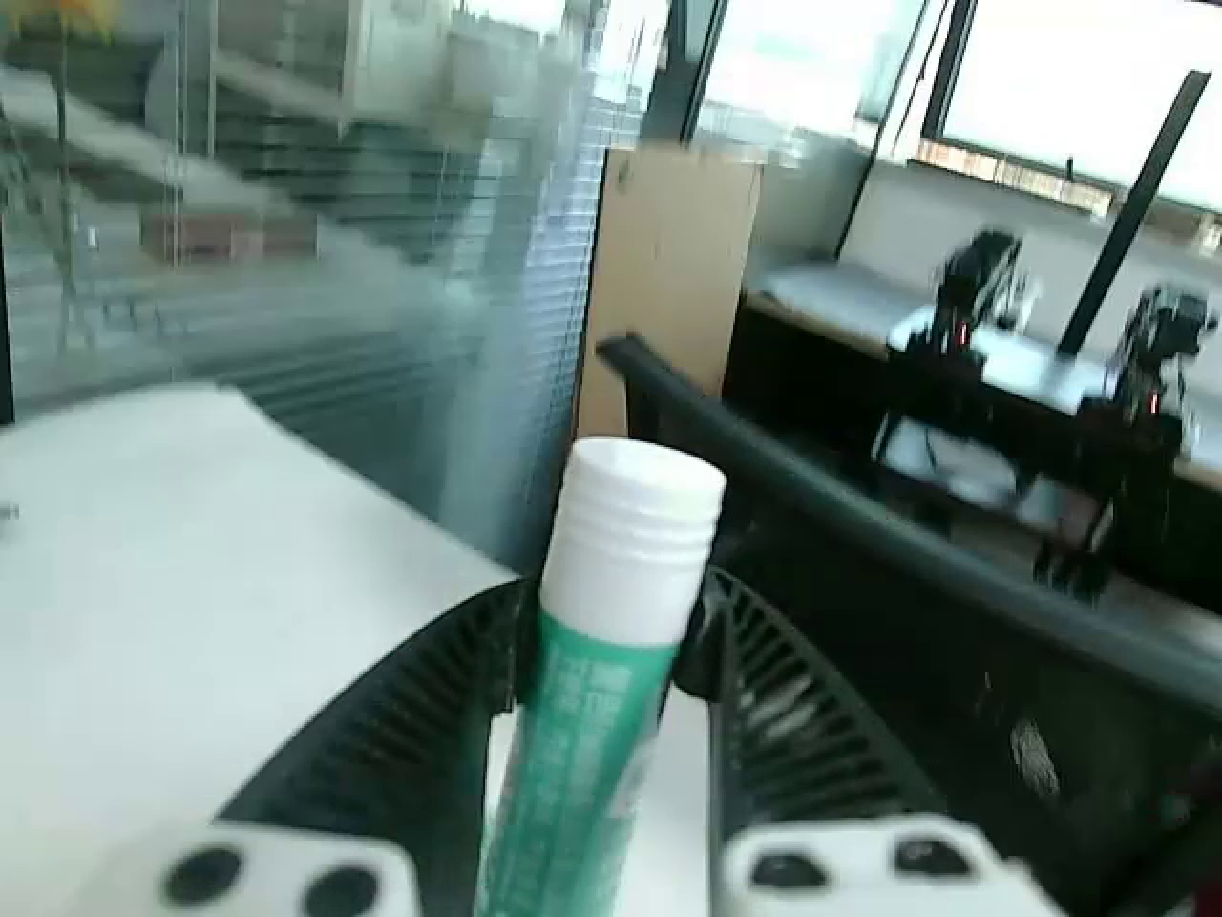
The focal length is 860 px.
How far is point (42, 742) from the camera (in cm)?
41.9
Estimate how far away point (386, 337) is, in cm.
97.9
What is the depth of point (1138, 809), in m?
0.512
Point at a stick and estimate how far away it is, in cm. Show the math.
Position in the image: (611, 652)
Opposite edges: (532, 672), (662, 701)
Span in the image = sqrt((662 - 532)^2 + (701 - 672)^2) = 133 px
True span ≈ 2.0 cm
Distance = focal length * true span / span in the image = 860 * 2.0 / 133 = 12.9 cm
